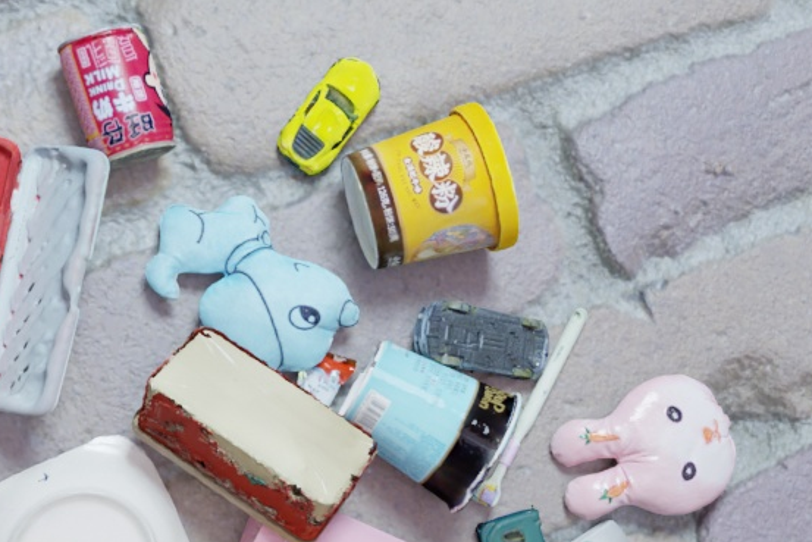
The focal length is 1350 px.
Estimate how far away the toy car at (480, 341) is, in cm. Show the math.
Opposite edges: (414, 327), (547, 357)
Real size ≈ 11.3 cm
Size in the image = √((547 - 414)² + (357 - 327)²) = 136 px
Distance from the camera = focal length × real size / size in the image = 1350 × 11.3 / 136 = 112.2 cm
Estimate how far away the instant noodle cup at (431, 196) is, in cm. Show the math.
Opposite edges: (349, 214), (511, 173)
Real size ≈ 13.2 cm
Size in the image = √((511 - 349)² + (214 - 173)²) = 167 px
Distance from the camera = focal length × real size / size in the image = 1350 × 13.2 / 167 = 106.7 cm
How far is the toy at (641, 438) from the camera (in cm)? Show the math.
Opposite edges: (550, 449), (736, 450)
Real size ≈ 16.0 cm
Size in the image = √((736 - 550)² + (450 - 449)²) = 186 px
Distance from the camera = focal length × real size / size in the image = 1350 × 16.0 / 186 = 116.1 cm
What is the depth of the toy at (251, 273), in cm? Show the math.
Opposite edges: (165, 210), (327, 355)
Real size ≈ 17.0 cm
Size in the image = √((327 - 165)² + (355 - 210)²) = 217 px
Distance from the camera = focal length × real size / size in the image = 1350 × 17.0 / 217 = 105.8 cm
